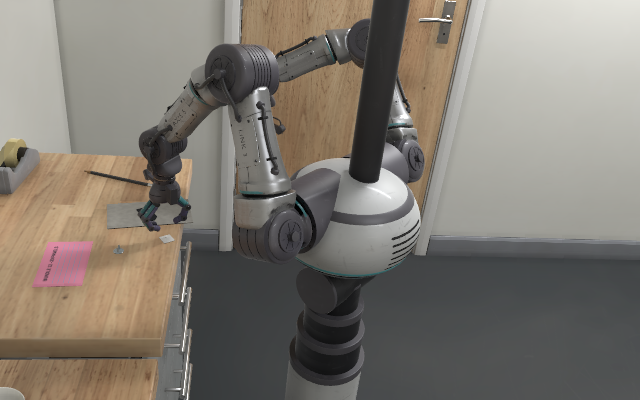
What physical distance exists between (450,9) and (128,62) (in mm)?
1140

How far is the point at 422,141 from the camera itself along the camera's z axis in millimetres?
2335

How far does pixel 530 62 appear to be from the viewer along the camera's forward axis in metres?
2.212

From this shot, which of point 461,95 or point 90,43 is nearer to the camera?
point 90,43

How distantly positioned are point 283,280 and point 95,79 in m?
1.021

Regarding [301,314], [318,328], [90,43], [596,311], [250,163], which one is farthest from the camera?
[596,311]

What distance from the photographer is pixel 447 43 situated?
2.142 m

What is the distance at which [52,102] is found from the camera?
195.2 cm

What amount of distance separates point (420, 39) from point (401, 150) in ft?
3.753

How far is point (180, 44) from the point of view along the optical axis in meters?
2.039

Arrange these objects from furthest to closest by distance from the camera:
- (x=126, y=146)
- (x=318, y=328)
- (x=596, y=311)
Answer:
(x=596, y=311)
(x=126, y=146)
(x=318, y=328)

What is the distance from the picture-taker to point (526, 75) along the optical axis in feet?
7.340

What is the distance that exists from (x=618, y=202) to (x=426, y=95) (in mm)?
1055

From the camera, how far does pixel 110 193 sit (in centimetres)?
122.5

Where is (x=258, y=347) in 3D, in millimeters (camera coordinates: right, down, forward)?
(-210, 505, 2021)

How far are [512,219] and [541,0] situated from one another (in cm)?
92.8

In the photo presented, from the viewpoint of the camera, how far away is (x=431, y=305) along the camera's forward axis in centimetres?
231.3

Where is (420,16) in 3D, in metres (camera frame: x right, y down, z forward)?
(0.354, -0.646, 2.081)

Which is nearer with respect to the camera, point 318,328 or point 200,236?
point 318,328

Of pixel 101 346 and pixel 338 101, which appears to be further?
pixel 338 101

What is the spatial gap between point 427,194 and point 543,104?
0.571 m

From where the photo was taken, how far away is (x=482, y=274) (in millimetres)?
2529

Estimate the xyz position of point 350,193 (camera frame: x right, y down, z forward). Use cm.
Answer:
(4.9, -1.0, 94.1)
